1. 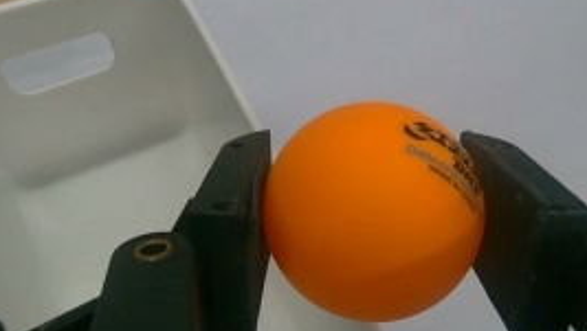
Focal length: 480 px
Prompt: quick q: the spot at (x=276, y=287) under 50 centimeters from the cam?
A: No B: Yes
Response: B

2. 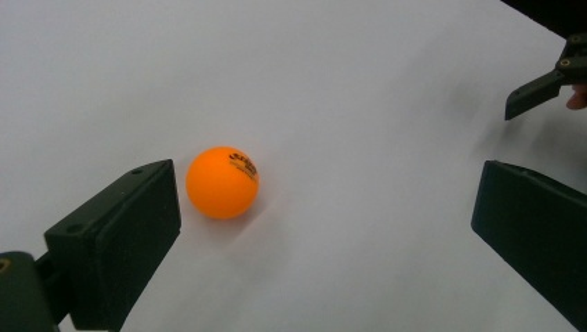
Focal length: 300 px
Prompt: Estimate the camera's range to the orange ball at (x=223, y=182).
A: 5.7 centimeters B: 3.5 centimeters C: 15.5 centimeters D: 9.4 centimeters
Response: C

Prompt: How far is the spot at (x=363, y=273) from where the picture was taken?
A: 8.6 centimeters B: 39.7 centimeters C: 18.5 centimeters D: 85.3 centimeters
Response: C

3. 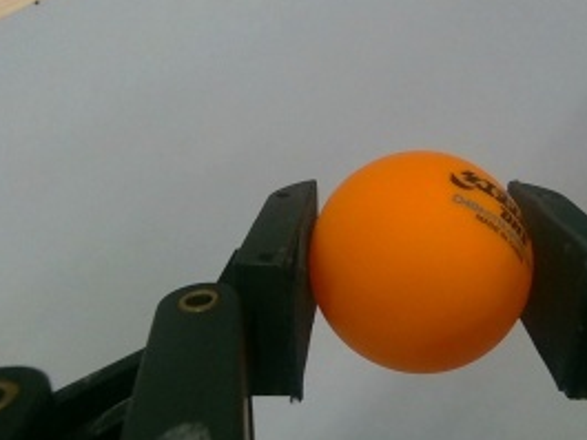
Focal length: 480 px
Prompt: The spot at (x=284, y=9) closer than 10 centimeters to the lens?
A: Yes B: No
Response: B

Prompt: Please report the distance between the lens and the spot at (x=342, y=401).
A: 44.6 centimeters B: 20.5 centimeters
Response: B

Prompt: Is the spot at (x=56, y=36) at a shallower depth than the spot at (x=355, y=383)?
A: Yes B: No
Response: B

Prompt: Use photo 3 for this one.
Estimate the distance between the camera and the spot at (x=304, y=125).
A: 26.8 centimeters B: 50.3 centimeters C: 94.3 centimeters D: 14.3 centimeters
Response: A

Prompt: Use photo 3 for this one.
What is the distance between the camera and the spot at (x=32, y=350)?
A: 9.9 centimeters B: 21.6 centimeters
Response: B

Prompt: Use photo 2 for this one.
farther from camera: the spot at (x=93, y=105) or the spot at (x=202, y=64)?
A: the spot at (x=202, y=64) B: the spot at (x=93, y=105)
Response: A

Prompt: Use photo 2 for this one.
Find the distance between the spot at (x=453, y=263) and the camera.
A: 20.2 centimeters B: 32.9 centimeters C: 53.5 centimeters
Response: A

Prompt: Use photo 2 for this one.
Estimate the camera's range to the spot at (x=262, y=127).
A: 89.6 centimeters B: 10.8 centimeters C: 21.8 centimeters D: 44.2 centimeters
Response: C

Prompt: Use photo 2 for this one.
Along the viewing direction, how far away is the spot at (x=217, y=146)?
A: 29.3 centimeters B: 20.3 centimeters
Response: B

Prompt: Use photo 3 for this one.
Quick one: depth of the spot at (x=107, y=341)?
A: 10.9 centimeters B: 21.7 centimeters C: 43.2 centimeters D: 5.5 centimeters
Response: B

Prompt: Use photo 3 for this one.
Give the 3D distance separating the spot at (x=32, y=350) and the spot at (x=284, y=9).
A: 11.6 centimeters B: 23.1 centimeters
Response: B

